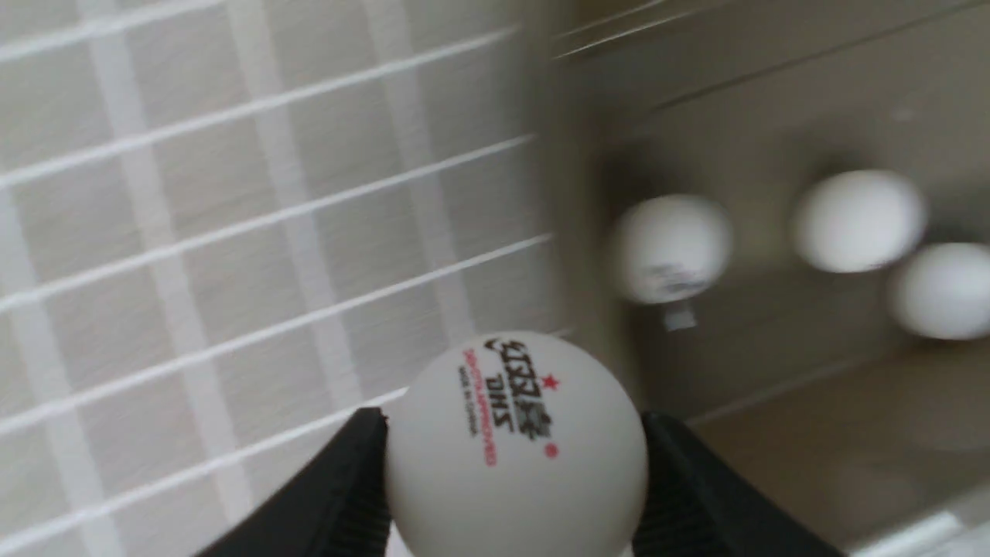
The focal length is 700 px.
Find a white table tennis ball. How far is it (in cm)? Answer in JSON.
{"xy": [517, 451], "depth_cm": 9.0}
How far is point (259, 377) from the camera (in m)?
0.26
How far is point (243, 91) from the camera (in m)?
0.25
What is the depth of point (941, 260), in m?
0.27
